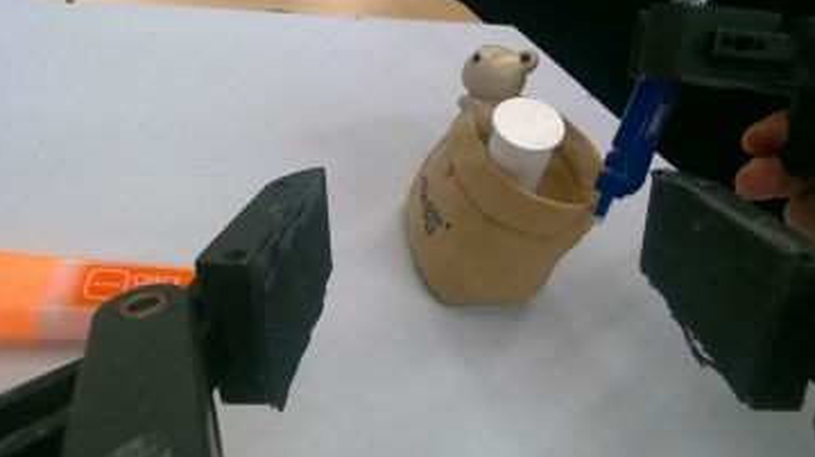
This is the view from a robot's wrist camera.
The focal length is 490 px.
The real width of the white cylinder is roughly 24 mm.
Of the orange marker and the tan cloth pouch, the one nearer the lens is the orange marker.
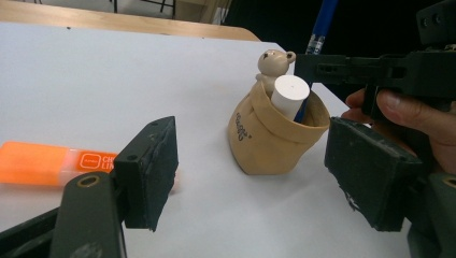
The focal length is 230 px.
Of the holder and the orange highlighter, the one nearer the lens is the orange highlighter.
